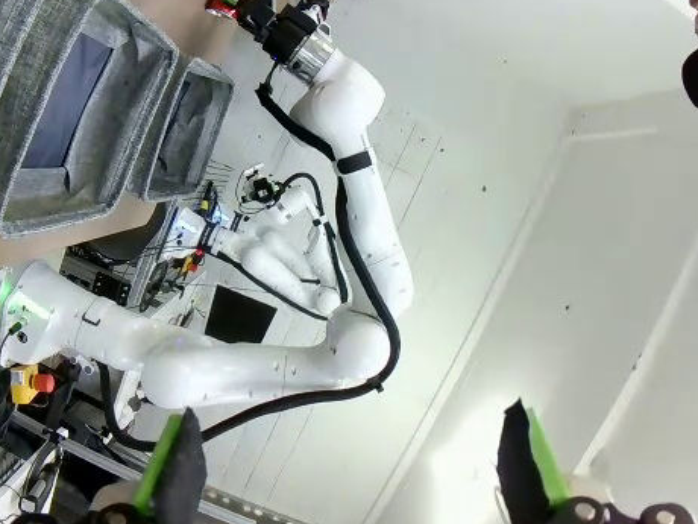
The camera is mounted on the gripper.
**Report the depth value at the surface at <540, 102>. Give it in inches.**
150.6 inches

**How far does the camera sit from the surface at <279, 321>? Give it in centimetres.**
376.2 centimetres

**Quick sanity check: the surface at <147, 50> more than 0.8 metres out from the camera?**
no

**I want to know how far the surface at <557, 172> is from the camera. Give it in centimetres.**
378.7 centimetres

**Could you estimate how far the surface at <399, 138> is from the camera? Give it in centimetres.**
382.5 centimetres

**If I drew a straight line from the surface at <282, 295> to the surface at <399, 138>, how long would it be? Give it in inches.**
79.7 inches

